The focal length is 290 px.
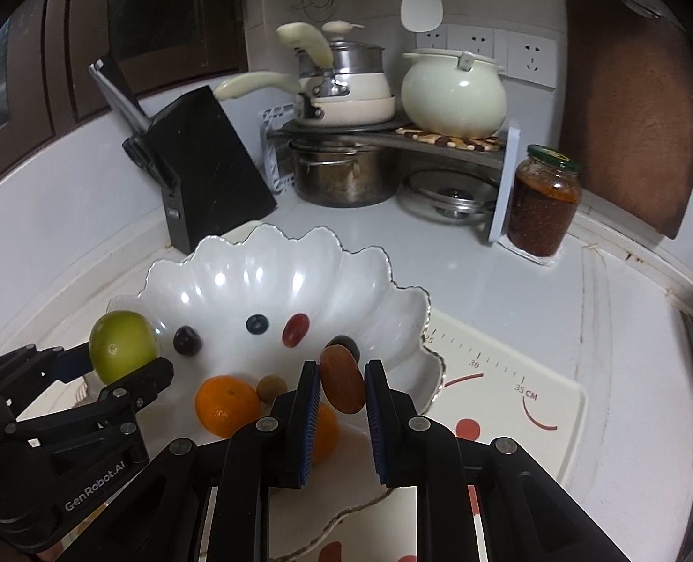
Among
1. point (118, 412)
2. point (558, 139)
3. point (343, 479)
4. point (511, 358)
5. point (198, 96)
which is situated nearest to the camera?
point (118, 412)

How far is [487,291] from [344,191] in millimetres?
269

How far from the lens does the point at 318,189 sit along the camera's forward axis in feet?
1.507

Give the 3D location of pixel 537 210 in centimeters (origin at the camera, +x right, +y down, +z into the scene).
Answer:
(25.1, -9.6, 31.3)

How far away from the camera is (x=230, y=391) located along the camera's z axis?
6.79 inches

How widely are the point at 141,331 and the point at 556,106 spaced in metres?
0.590

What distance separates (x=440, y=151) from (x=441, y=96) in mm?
84

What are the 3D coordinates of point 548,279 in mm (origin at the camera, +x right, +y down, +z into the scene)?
(272, -6, 319)

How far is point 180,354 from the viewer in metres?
0.236

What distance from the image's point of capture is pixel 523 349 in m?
0.241

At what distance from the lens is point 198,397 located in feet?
0.558

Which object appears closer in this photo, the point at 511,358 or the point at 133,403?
the point at 133,403

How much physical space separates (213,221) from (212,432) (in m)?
0.303

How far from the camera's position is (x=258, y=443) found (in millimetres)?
66

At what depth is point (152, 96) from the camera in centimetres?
31.4

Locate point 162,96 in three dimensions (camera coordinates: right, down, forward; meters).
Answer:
(-0.292, -0.302, 0.322)

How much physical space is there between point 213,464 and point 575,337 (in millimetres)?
344

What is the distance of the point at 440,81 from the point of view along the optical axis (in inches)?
11.82

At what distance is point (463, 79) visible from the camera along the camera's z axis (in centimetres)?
28.6

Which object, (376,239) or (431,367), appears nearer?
(431,367)

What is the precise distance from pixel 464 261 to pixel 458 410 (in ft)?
0.681

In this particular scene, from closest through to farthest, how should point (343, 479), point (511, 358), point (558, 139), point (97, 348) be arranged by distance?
point (97, 348) < point (343, 479) < point (511, 358) < point (558, 139)

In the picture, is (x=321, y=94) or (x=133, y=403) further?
(x=321, y=94)
